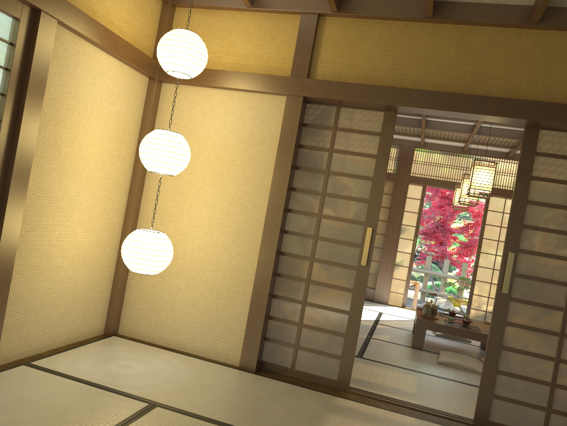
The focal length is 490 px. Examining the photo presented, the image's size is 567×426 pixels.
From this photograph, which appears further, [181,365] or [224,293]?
[224,293]

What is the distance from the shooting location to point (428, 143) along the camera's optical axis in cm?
878

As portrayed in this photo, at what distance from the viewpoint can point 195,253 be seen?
13.6 feet

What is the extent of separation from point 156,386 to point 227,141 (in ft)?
6.51

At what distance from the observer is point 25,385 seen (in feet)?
9.60

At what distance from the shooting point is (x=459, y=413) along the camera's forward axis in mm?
3773

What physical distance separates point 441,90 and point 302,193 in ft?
4.35

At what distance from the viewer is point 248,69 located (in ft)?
13.4

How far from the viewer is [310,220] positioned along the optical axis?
4029 millimetres

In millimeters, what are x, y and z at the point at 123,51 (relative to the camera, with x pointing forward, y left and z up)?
(3727, 1212, 1221)

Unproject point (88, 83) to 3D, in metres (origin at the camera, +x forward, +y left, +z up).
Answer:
(3.52, 1.40, 0.93)

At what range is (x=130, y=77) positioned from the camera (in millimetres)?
3976

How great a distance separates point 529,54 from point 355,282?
2.10 meters

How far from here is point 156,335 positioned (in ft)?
13.8

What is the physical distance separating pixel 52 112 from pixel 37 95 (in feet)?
0.72

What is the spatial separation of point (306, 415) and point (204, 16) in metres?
3.28

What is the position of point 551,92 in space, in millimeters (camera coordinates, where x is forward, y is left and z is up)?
(3482, -1903, 854)

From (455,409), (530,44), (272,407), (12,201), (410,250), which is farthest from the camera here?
(410,250)

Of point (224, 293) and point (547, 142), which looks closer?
point (547, 142)

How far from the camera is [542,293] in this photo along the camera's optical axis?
3.55 meters

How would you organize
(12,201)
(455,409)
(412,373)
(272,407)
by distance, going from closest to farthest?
1. (12,201)
2. (272,407)
3. (455,409)
4. (412,373)

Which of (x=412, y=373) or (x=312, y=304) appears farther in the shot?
(x=412, y=373)

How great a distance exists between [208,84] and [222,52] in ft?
1.01
